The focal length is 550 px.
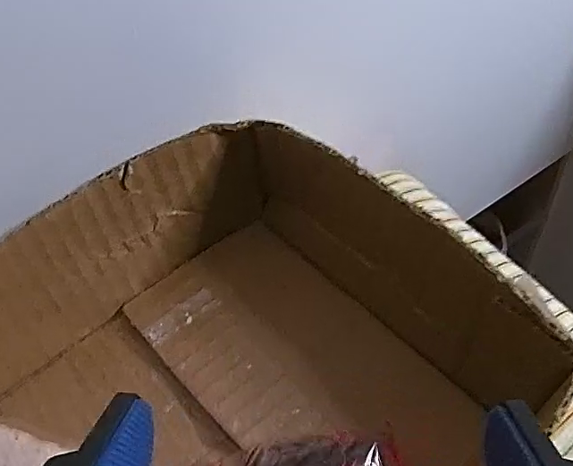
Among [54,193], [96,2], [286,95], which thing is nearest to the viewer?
[96,2]

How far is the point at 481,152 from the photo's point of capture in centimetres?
38.3

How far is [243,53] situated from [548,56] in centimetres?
25.9

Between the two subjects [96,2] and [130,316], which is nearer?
[96,2]

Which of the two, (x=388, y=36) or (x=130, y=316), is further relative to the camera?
(x=388, y=36)

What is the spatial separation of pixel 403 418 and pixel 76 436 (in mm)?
126

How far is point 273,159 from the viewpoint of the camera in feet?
0.753

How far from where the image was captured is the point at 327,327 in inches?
8.60

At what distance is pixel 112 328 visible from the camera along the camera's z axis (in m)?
0.227

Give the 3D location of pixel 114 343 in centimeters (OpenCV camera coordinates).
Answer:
(-7.3, 4.6, 22.1)

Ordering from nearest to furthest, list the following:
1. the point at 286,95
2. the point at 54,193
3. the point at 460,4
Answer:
the point at 54,193
the point at 286,95
the point at 460,4

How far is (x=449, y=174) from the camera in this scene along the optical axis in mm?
376

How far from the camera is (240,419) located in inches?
7.59

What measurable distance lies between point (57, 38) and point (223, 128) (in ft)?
0.257

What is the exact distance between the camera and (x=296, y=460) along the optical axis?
153mm

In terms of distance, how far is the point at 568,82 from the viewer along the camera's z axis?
0.400 meters

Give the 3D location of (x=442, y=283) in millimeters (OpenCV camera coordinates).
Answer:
(53, 17, 182)

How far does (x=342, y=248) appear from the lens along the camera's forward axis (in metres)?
0.223

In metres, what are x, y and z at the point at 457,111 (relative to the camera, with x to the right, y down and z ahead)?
(0.108, -0.079, 0.335)

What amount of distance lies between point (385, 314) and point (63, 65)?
0.507ft

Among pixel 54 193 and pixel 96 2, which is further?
pixel 54 193

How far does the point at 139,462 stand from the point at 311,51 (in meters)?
0.190

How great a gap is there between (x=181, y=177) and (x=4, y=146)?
0.247ft
